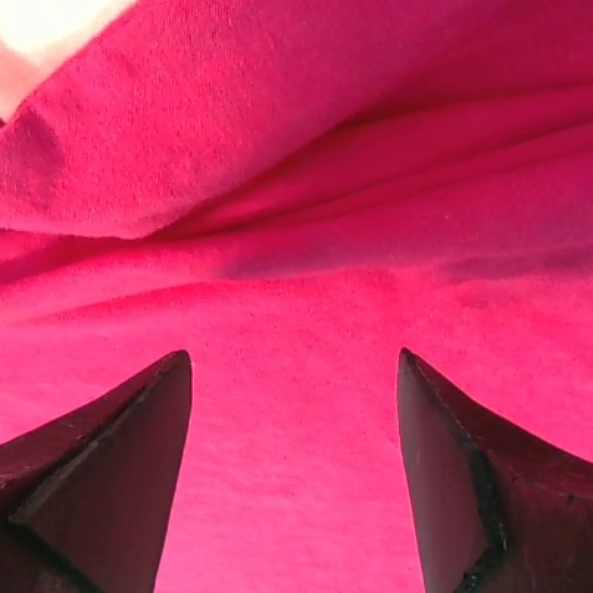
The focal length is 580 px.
Tell me the sideways distance I'd have to cover to line up with the red cloth located at <484, 156>. Roughly is fine.
Answer:
Right: 41 millimeters
Could you estimate how far the red cloth located at <484, 156> is from the camera? Roughly is fine.
Answer:
119 millimeters
